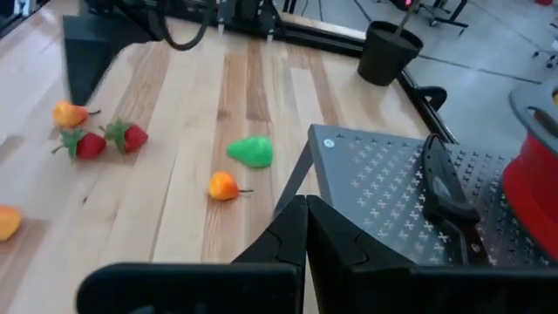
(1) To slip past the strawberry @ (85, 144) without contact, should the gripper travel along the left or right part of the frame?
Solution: Right
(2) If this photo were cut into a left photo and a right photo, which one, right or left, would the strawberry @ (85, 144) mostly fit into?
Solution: Left
